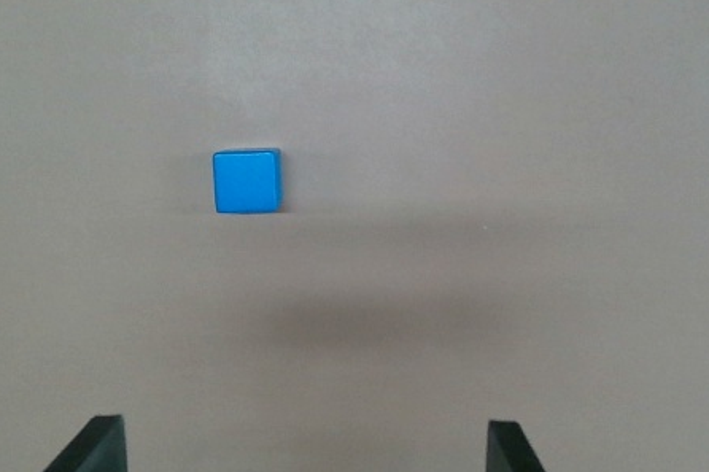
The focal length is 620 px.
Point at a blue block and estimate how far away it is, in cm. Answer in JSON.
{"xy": [247, 175], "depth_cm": 49.3}
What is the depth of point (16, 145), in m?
0.54
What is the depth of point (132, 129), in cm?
53.4
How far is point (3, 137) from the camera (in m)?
0.53
